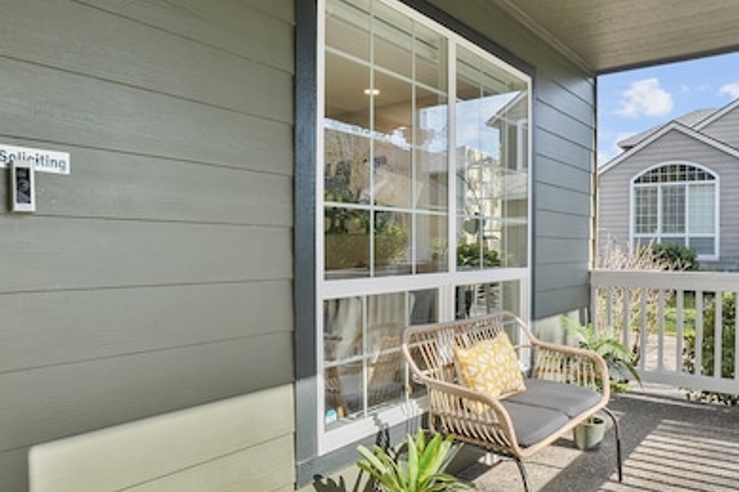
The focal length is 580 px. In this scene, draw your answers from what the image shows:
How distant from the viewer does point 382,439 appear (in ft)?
8.94

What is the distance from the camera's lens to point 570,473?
312 cm

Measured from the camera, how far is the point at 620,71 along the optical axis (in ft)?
16.6

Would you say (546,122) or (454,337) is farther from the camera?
(546,122)

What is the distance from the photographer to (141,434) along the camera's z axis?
1817 mm

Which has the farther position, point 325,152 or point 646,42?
point 646,42

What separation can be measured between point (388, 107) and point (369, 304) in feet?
3.18

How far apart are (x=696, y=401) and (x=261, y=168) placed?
161 inches

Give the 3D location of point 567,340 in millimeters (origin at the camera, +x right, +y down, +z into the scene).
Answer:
(1621, 776, 4592)

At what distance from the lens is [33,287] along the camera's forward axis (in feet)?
5.24

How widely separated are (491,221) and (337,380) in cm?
163

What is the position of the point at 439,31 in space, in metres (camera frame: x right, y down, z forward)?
(0.40, -1.18, 3.16)

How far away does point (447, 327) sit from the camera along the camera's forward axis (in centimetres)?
307

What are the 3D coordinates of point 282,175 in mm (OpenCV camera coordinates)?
(-326, -267, 2233)

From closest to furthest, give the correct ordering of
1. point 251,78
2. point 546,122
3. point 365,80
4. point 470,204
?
point 251,78 → point 365,80 → point 470,204 → point 546,122

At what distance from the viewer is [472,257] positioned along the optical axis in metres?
3.50

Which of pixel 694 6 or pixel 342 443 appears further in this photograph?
pixel 694 6

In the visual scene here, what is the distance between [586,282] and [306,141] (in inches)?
136

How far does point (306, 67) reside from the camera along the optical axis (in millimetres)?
2324

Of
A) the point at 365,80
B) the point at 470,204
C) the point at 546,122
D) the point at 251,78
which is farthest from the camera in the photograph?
the point at 546,122

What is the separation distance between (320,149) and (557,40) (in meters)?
2.84

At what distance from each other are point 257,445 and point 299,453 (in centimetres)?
22

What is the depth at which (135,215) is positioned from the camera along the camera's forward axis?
71.1 inches
